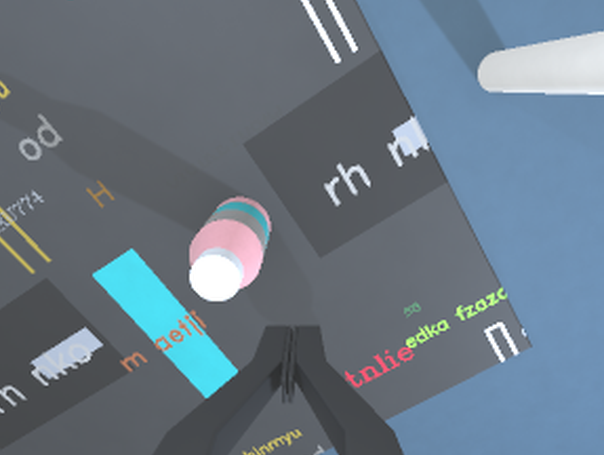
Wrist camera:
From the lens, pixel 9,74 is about 34.4 centimeters away.
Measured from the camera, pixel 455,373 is 40.9 centimeters away.
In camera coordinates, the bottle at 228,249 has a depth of 27.6 centimeters.
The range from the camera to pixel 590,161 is 116.0 centimeters.
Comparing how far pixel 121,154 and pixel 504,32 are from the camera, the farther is pixel 504,32.
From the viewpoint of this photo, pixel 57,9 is 33.2 centimeters away.
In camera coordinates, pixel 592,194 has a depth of 118.5 centimeters.
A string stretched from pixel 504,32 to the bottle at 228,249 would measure 107.5 centimeters.
